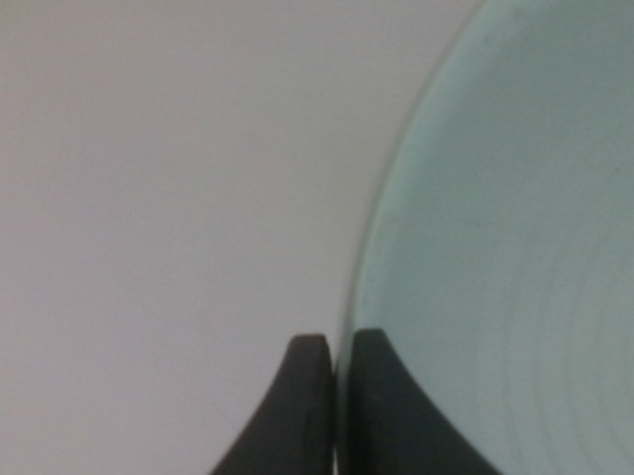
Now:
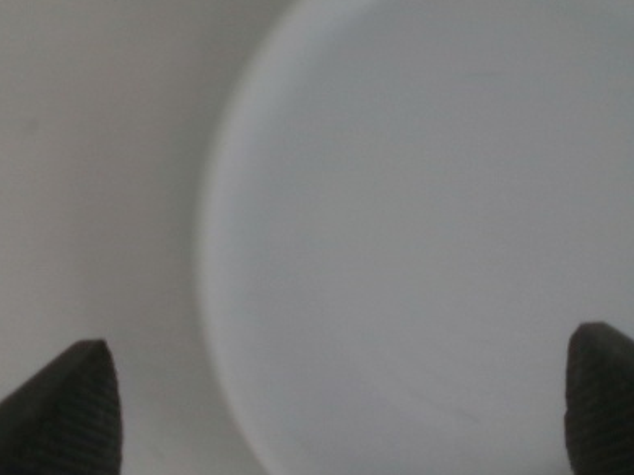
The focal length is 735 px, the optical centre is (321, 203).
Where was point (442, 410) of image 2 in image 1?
out of view
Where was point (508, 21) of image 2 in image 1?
out of view
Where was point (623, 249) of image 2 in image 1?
out of view
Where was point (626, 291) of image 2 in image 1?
out of view
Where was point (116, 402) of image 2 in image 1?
on the gripper
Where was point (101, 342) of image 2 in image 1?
on the gripper
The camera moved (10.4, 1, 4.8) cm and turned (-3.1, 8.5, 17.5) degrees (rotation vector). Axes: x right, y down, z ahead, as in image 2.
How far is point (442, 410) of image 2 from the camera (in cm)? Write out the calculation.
In image 1: out of view, so can't triangulate
Depth ≈ 21.7 cm
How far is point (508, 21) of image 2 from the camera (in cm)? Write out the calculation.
In image 1: out of view, so can't triangulate
Depth ≈ 23.5 cm
